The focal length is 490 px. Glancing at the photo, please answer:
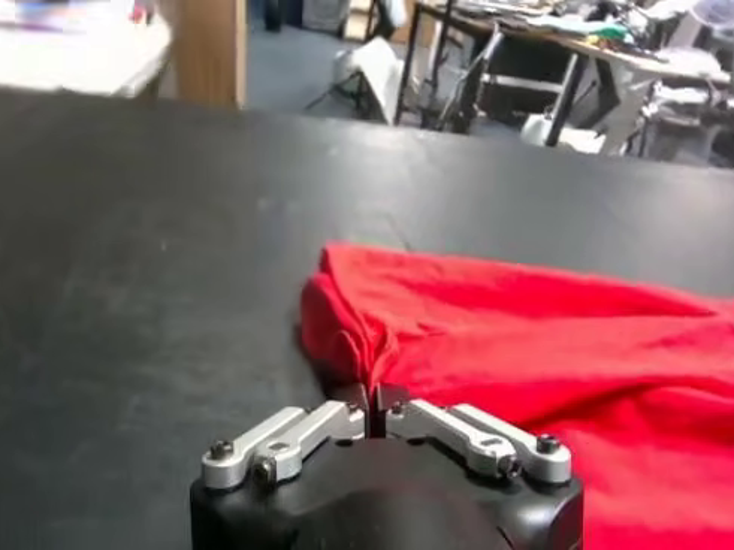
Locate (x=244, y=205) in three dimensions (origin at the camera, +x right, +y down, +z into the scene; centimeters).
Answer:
(-9.1, -5.1, 36.2)

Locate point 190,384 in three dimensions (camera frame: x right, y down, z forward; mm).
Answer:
(-79, 49, 216)

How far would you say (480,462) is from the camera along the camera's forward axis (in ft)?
0.52

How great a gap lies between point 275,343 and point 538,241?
24.6cm

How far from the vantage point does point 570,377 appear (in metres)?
0.24

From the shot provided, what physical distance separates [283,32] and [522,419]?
5.78 metres

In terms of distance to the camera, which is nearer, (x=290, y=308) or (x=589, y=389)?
(x=589, y=389)

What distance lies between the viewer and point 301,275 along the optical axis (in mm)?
301

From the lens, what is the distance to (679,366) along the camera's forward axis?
244 millimetres

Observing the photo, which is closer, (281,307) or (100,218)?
(281,307)

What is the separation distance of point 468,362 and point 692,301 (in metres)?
0.16

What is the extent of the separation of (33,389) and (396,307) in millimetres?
176

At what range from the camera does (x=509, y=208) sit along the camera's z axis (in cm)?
44.1

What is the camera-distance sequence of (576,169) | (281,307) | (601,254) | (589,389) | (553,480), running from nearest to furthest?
(553,480)
(589,389)
(281,307)
(601,254)
(576,169)

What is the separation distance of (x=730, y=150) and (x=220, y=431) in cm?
221.9

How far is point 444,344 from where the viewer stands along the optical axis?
0.846 ft

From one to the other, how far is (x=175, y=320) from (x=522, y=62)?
405.5 cm

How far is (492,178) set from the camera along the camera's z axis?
49.3cm

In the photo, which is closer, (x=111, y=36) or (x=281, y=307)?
(x=281, y=307)

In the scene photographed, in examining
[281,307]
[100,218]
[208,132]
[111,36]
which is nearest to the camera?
[281,307]

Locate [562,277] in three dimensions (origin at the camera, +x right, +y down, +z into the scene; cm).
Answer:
(11.6, 0.1, 29.6)

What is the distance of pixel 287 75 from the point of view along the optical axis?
3867 millimetres

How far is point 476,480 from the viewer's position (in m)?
0.16
